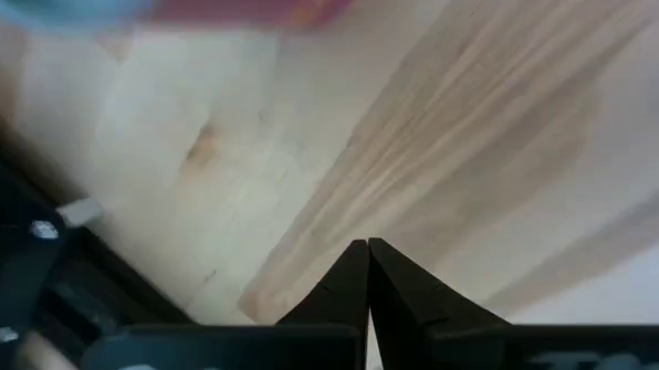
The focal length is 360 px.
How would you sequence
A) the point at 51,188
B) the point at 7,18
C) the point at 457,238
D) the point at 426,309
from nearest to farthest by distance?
the point at 426,309 < the point at 457,238 < the point at 7,18 < the point at 51,188

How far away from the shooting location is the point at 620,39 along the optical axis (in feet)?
0.334

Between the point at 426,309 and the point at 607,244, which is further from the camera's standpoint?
the point at 607,244

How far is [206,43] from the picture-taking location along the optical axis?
0.139m

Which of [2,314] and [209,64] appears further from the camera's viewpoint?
[2,314]

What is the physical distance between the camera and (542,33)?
0.350 feet

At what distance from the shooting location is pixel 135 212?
0.184 metres

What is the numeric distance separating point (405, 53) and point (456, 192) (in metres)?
0.053

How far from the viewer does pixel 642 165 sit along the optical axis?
0.111 metres

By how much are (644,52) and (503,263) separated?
0.080 m

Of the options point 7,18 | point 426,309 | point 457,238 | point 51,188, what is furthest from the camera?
point 51,188

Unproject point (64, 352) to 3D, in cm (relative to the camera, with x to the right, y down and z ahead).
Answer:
(-15.6, 9.9, 20.8)

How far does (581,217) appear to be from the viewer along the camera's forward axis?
0.122 m

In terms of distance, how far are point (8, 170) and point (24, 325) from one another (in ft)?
0.336

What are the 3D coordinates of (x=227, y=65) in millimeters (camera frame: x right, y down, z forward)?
(-40, -46, 140)

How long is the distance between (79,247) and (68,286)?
20 millimetres

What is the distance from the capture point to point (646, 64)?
102 mm

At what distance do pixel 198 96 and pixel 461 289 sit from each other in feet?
0.442

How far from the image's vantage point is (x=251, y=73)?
0.138 metres

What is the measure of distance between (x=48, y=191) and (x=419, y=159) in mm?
202

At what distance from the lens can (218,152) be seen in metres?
0.156

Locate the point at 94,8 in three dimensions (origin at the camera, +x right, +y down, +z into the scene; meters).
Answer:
(-0.096, -0.073, 0.148)

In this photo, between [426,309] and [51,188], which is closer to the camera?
[426,309]
